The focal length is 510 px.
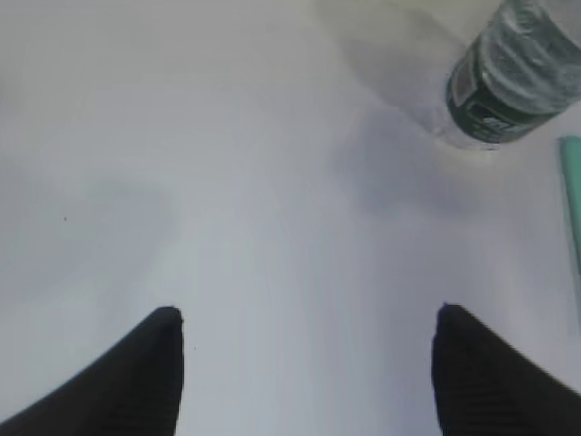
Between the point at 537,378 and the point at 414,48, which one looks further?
the point at 414,48

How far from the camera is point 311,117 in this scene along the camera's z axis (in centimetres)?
33.0

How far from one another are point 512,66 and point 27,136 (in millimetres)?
283

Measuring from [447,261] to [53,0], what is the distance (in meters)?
0.305

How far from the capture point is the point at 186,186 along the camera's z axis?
0.324m

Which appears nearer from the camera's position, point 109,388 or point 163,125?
point 109,388

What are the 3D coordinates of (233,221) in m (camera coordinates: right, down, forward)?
(-0.035, 0.002, 0.321)

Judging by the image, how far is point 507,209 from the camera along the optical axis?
1.061ft

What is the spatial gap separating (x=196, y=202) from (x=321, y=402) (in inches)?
5.62

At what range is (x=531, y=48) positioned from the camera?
0.218 meters

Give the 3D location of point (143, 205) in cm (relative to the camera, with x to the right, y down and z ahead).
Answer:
(-9.1, -0.8, 32.3)

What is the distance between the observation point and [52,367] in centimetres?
31.1

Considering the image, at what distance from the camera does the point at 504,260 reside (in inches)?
12.58

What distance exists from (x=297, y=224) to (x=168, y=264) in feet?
0.273

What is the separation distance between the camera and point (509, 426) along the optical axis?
3.22 inches

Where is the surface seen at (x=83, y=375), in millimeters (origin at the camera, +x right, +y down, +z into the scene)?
(-35, 26, 88)

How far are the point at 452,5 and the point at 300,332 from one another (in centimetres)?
23.5

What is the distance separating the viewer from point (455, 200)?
0.324 metres

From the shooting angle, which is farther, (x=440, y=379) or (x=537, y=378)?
(x=440, y=379)

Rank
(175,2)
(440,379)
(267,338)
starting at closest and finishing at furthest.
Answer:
1. (440,379)
2. (267,338)
3. (175,2)

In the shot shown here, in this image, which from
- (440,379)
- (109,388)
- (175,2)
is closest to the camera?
(109,388)

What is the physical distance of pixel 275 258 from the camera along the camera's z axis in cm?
31.9

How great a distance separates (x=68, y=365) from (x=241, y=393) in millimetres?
103
